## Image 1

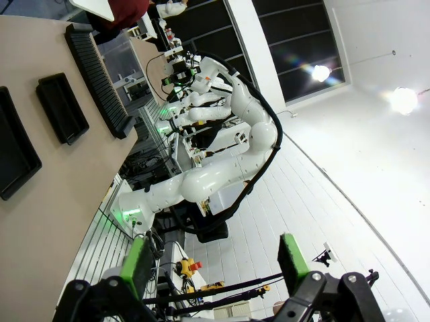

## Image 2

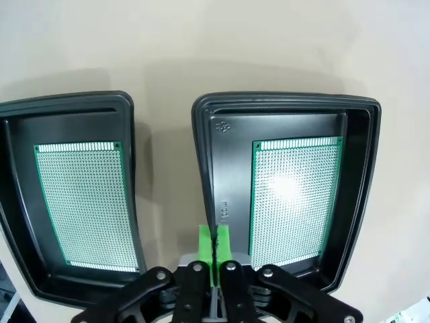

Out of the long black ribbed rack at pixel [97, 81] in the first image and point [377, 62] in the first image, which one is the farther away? point [377, 62] in the first image
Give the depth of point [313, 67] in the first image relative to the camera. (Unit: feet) 15.0 feet
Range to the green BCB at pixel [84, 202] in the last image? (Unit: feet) 0.6 feet
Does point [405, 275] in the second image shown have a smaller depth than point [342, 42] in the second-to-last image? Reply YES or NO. YES
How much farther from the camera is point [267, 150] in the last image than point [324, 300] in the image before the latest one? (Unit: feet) 0.2 feet
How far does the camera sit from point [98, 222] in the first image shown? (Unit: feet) 2.6 feet
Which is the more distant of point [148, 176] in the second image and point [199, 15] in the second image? point [148, 176] in the second image
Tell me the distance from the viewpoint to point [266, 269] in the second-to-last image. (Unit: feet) 7.2 feet
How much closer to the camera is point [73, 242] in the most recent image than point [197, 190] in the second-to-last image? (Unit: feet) 2.4 feet
